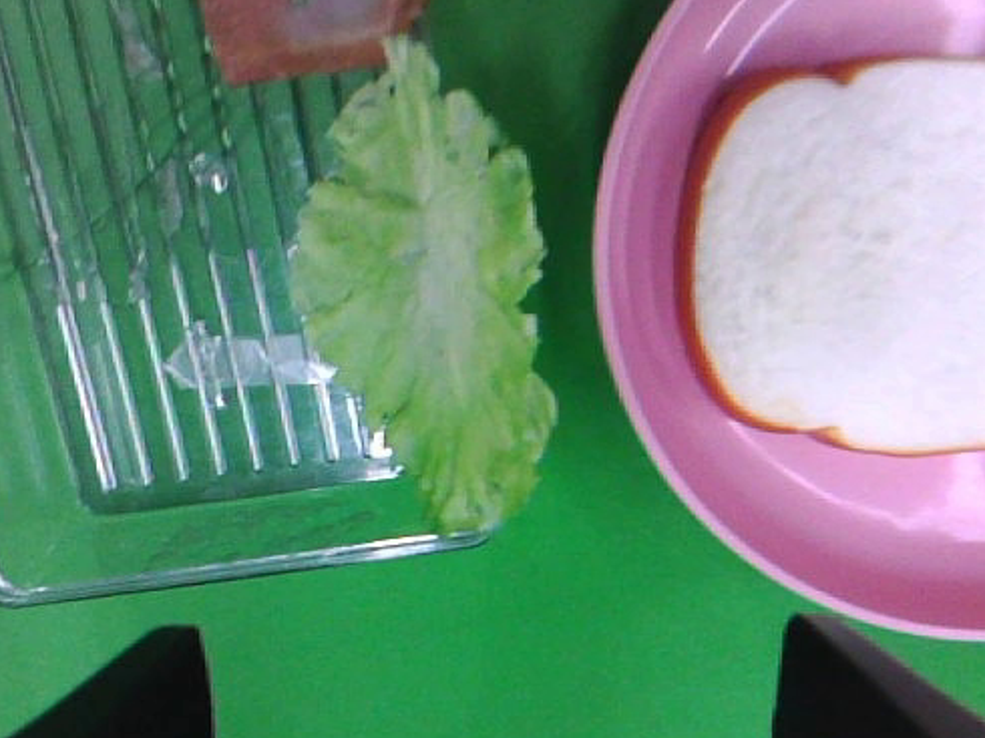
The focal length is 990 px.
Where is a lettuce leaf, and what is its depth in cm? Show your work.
Position in the image: (421, 244)
Edge pixels: (401, 39), (437, 528)
Apparent span = sqrt((437 - 401)^2 + (528 - 39)^2) = 490 px
Physical span: about 11.4 cm
Depth = focal length * physical span / apparent span = 990 * 11.4 / 490 = 23.0 cm
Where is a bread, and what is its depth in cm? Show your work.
Position in the image: (911, 228)
Edge pixels: (910, 59), (910, 451)
Apparent span = 451 - 59 = 392 px
Physical span: about 9.7 cm
Depth = focal length * physical span / apparent span = 990 * 9.7 / 392 = 24.5 cm
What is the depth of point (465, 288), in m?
0.217
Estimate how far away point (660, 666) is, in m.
0.304
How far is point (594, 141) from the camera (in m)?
0.269
